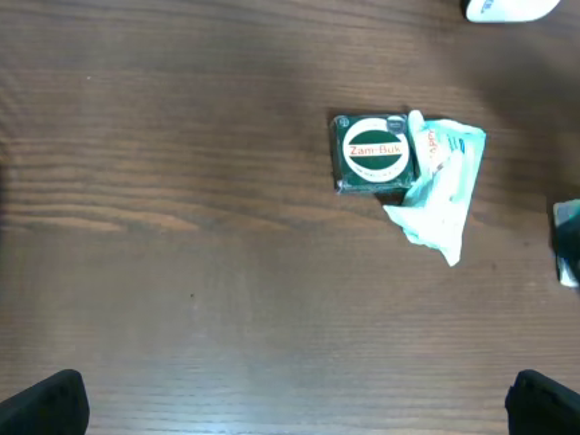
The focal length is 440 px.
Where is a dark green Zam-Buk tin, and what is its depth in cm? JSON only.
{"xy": [372, 153], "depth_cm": 36.2}
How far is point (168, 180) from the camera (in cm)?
36.7
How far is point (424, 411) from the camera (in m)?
0.36
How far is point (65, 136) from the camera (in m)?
0.36
